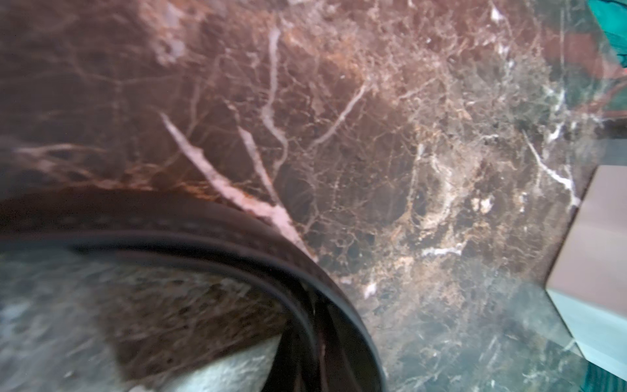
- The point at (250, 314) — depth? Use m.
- I'd estimate 0.086 m.
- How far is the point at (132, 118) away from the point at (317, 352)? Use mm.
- roughly 86 mm
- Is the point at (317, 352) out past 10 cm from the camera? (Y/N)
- N
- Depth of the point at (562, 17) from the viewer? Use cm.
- 16.2 cm or so.
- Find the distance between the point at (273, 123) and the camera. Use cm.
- The depth is 8.0 cm.
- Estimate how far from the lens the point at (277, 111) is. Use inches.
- It's roughly 3.2 in from the lens.
